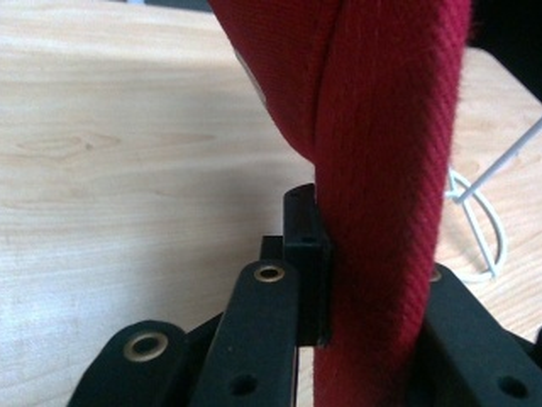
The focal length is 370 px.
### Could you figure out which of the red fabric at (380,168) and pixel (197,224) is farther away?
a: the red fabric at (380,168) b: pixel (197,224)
b

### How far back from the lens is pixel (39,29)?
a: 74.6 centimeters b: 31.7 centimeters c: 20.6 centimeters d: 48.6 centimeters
b

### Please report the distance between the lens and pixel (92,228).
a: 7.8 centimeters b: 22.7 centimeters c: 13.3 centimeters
b

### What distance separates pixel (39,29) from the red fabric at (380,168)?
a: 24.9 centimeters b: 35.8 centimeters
b

